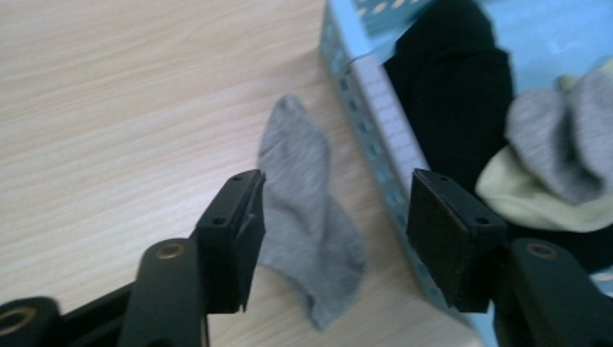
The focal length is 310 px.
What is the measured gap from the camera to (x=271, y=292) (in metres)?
0.191

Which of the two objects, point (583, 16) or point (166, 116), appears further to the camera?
point (583, 16)

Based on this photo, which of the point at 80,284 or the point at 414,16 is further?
the point at 414,16

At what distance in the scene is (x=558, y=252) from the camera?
0.210 ft

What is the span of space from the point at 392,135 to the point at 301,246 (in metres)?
0.099

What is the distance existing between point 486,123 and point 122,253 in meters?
0.246

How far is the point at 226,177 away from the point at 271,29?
0.109 metres

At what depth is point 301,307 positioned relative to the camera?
19.1 cm

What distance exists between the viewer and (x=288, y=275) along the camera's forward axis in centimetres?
19.1

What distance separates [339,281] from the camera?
19.4 centimetres

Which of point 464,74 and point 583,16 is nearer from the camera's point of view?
point 464,74

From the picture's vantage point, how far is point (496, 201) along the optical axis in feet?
0.634

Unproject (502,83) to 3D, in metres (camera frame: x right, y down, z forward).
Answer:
(0.134, -0.062, 0.213)

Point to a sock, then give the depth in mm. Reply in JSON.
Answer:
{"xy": [307, 217], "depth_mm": 198}

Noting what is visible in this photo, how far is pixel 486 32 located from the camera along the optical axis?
8.63 inches

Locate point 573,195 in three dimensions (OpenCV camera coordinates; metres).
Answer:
(0.168, 0.014, 0.196)

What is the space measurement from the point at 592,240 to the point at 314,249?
0.522ft

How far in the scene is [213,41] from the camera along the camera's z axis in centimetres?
21.5
